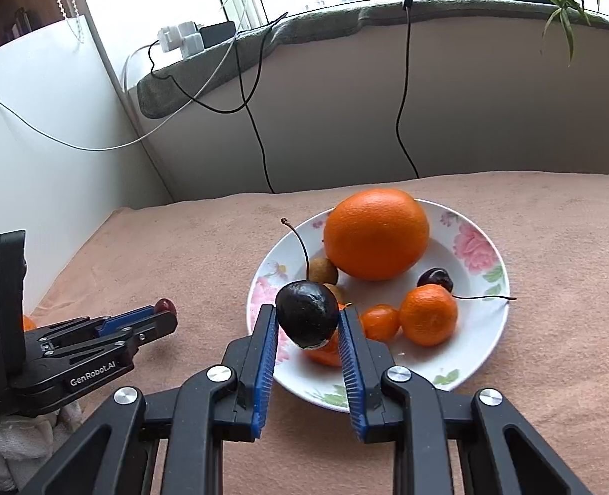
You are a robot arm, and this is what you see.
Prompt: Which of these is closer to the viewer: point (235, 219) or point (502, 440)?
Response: Should be point (502, 440).

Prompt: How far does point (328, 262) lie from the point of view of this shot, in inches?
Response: Estimated at 9.0 inches.

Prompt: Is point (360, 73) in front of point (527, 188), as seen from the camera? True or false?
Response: False.

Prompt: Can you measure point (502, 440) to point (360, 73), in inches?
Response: It comes to 16.8 inches.

